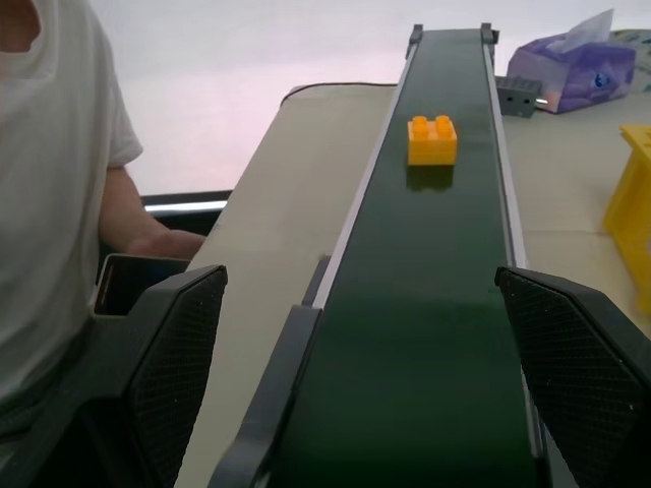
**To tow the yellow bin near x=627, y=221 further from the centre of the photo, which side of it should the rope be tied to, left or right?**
right

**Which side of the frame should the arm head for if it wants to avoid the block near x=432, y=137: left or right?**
left

